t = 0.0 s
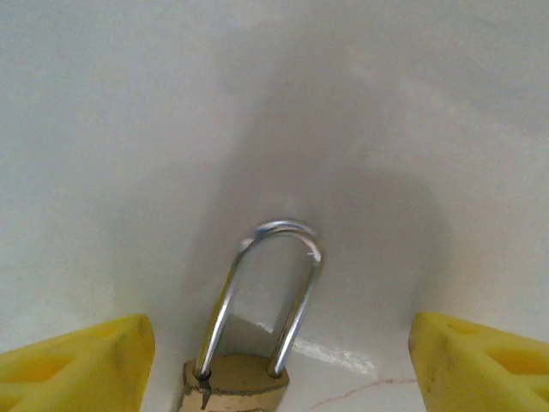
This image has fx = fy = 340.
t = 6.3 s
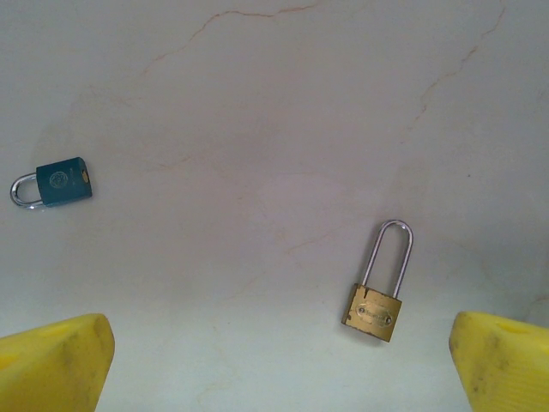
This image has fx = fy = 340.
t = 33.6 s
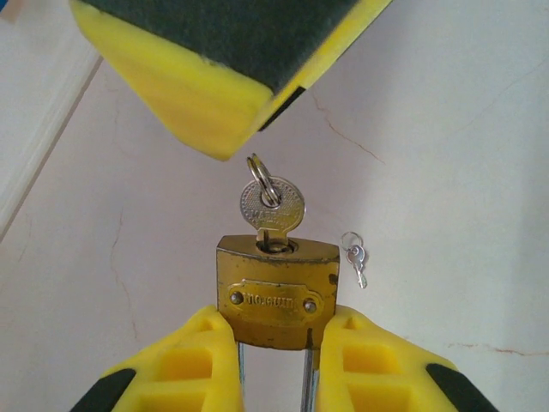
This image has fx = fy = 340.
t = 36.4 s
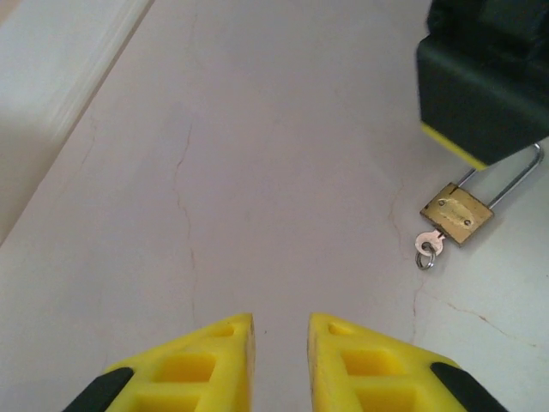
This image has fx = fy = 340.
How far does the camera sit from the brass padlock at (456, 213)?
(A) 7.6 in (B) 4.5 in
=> (A)
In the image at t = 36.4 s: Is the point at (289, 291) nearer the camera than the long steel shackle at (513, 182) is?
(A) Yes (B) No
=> (B)
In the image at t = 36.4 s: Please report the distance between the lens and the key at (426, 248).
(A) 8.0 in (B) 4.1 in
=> (A)
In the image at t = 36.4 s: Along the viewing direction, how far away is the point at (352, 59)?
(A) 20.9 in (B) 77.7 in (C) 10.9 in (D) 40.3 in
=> (C)
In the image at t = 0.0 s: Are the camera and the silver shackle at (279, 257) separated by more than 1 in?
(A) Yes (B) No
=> (A)
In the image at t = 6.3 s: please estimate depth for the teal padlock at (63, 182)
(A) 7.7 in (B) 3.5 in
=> (A)
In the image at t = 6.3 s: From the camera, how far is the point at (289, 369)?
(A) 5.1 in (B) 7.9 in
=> (B)
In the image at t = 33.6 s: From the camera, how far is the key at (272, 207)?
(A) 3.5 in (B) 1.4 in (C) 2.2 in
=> (A)
